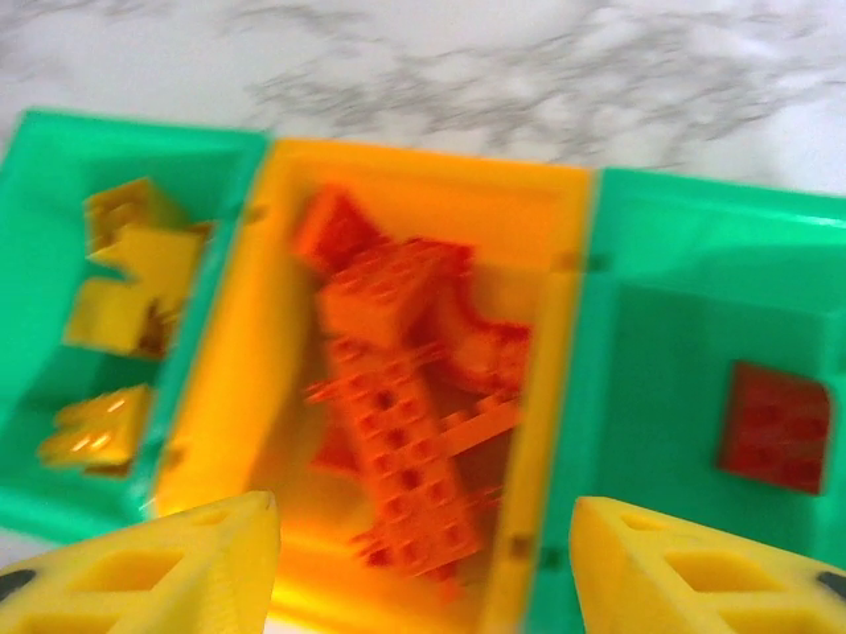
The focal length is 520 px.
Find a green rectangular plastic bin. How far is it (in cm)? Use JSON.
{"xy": [62, 157], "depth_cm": 22.8}
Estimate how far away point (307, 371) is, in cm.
23.8
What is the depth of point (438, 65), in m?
0.289
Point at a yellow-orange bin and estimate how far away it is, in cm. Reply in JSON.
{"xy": [247, 432], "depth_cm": 19.9}
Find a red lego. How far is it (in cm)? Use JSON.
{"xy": [780, 412], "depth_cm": 19.8}
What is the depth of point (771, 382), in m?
0.205
